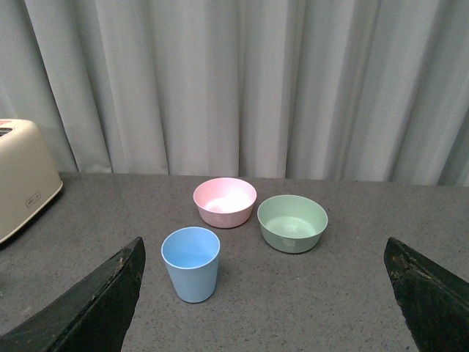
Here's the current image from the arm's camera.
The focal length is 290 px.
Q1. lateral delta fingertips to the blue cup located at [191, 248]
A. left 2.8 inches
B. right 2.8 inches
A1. A

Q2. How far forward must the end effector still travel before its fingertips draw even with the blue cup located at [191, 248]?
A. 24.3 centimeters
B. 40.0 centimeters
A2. A

